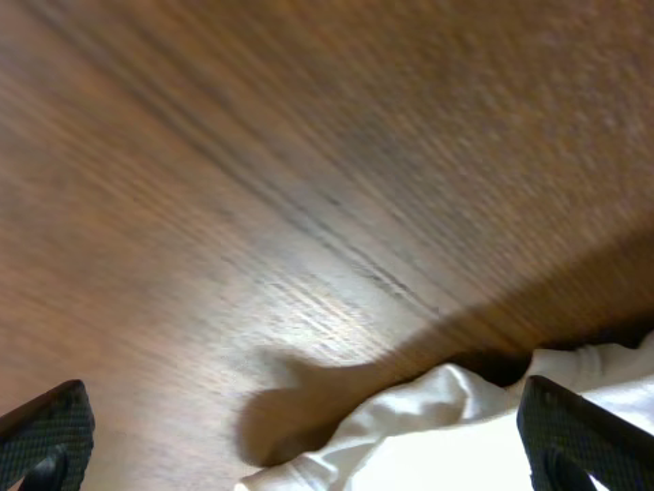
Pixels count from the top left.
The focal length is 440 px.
> Tell me whether the jaws would still fall short of the white cloth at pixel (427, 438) once pushed 3 inches along their axis.
No
> Side offset from my fingertips to the white cloth in inches?
1.6 inches to the right
